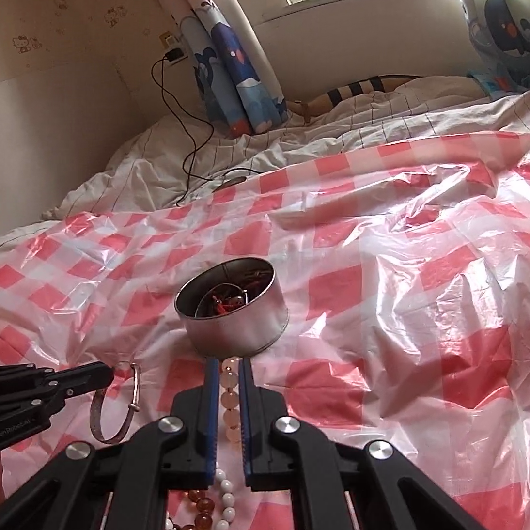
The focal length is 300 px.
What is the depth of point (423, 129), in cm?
43.3
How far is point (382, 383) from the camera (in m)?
0.171
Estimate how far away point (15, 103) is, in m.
0.624
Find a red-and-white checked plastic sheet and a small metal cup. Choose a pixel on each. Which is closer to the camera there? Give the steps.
Red-and-white checked plastic sheet: pixel (446, 272), depth ≈ 20.0 cm
Small metal cup: pixel (244, 332), depth ≈ 24.4 cm
Comparison: 20.0 < 24.4
Closer to the camera: red-and-white checked plastic sheet
